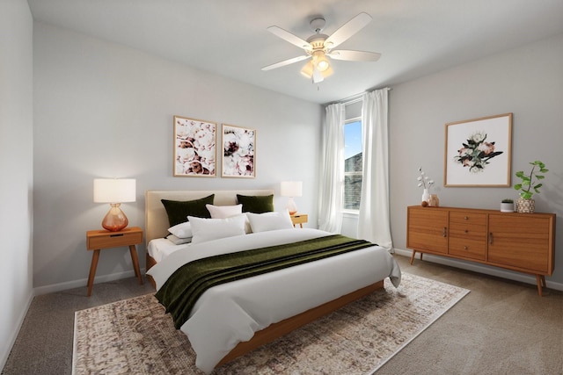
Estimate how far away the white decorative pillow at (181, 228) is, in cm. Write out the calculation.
Opposite edges: (168, 230), (191, 230)
Physical span ≈ 26.5 cm
Apparent span = 191 − 168 = 23 px
Focal length ≈ 270 px
Depth = focal length × physical span ÷ apparent span = 270 × 26.5 ÷ 23 = 311.1 cm
